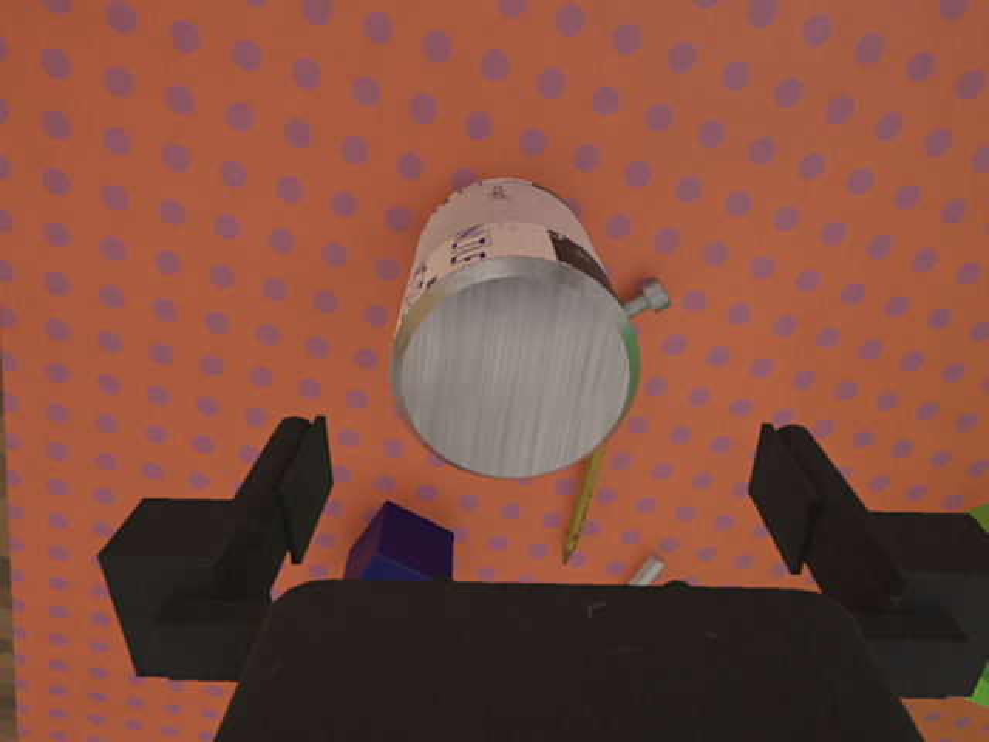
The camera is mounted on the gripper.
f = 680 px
**Question:** Give the fingertip-relative position of the pencil, gripper frame.
**Answer:** Right 3.1 cm, down 12.6 cm and forward 14.9 cm.

**Question:** Give the fingertip-relative position of the can, gripper frame.
**Answer:** Left 0.7 cm, up 1.1 cm and forward 4.2 cm.

**Question:** Give the fingertip-relative position of the spot at pixel 793,183, gripper frame.
**Answer:** Right 10.9 cm, up 3.2 cm and forward 15.7 cm.

**Question:** Give the fingertip-relative position of the spot at pixel 883,189, gripper frame.
**Answer:** Right 14.8 cm, up 2.9 cm and forward 15.9 cm.

